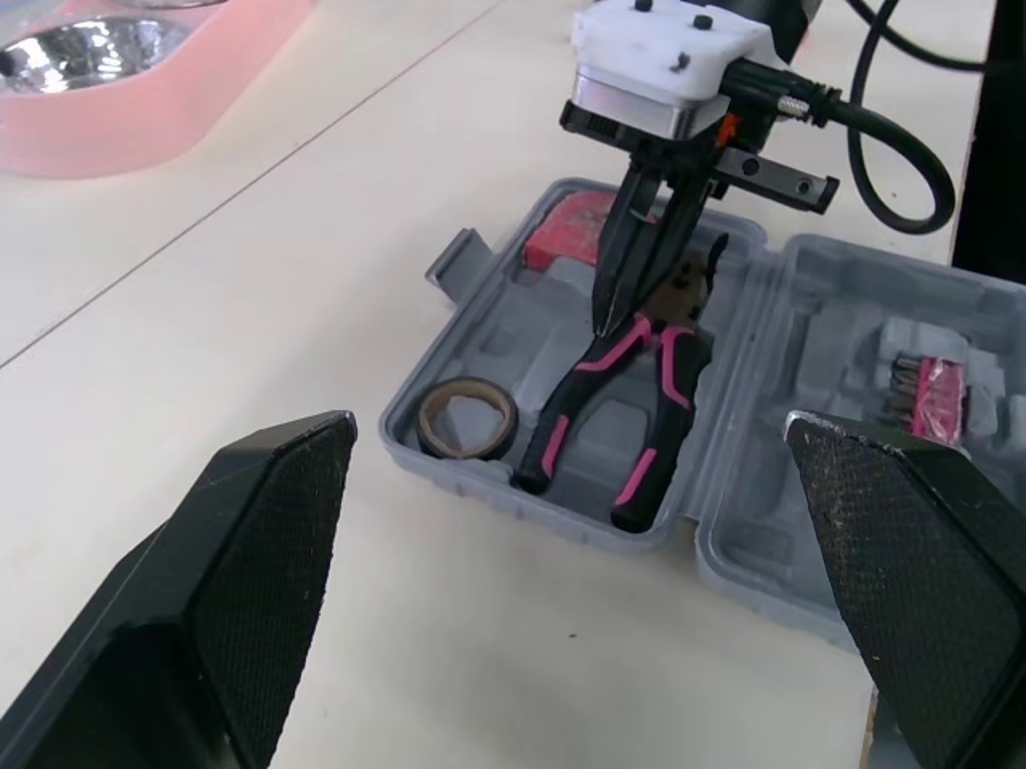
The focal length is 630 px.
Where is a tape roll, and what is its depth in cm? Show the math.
Pixel: (472, 388)
Edges: (417, 418), (517, 418)
Span in the image = 517 - 417 = 100 px
True span ≈ 4.1 cm
Distance = focal length * true span / span in the image = 630 * 4.1 / 100 = 25.8 cm
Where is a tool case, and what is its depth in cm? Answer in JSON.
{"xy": [810, 321], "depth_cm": 28.5}
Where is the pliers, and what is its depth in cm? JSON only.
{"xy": [667, 319], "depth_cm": 28.7}
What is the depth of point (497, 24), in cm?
52.6
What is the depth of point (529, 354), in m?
0.284
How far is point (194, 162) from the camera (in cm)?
40.9
